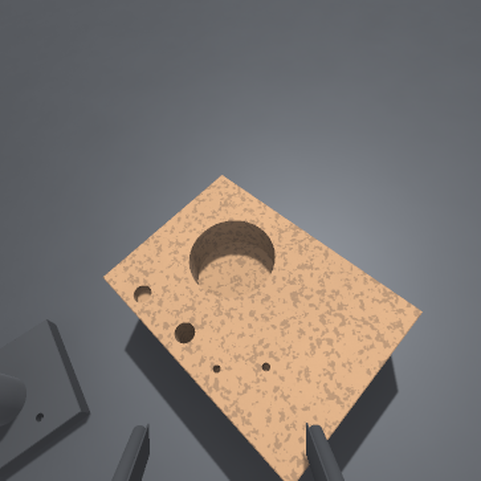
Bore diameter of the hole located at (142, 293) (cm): 1.1 centimeters
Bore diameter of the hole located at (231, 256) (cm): 5.4 centimeters
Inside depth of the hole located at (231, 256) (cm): 2.9 centimeters
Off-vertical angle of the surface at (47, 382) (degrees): 90 degrees
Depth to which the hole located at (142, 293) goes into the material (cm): 0.7 centimeters
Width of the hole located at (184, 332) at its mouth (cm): 1.2 centimeters
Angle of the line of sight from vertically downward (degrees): 31 degrees
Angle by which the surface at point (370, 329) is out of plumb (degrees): 90 degrees
